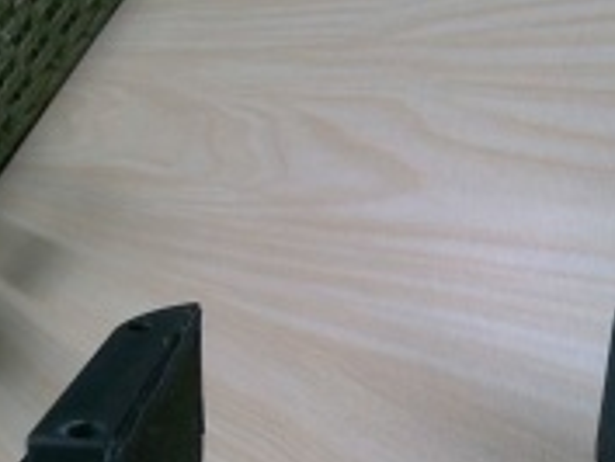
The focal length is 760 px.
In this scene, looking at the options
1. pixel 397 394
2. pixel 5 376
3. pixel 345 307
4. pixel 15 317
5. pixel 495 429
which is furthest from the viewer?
pixel 15 317

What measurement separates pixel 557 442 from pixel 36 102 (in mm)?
369

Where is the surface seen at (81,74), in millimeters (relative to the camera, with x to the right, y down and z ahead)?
(-125, -86, 432)

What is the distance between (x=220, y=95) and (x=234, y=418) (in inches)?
5.98

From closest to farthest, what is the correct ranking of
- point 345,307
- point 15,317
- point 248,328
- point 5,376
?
point 345,307
point 248,328
point 5,376
point 15,317

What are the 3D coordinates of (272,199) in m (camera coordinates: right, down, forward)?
(-0.011, -0.010, 0.252)

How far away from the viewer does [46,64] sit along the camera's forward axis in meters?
0.433

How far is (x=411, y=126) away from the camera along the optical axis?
227 mm

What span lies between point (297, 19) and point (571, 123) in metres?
0.150

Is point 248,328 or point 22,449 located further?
point 22,449

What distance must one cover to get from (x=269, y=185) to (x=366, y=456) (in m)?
0.112

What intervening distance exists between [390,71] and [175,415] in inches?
7.29

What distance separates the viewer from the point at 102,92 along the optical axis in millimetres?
397

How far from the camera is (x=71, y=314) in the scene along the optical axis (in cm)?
29.5

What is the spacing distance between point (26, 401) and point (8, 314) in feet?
0.200

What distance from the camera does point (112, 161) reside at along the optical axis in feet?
1.132

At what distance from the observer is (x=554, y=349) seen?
0.158 meters

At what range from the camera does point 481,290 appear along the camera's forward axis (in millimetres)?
178

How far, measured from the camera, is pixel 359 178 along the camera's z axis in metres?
0.230

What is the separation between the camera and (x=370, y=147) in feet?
0.770

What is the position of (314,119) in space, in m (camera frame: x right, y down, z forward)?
(0.003, -0.037, 0.262)

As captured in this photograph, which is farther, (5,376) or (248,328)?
(5,376)

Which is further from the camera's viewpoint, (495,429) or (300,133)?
(300,133)
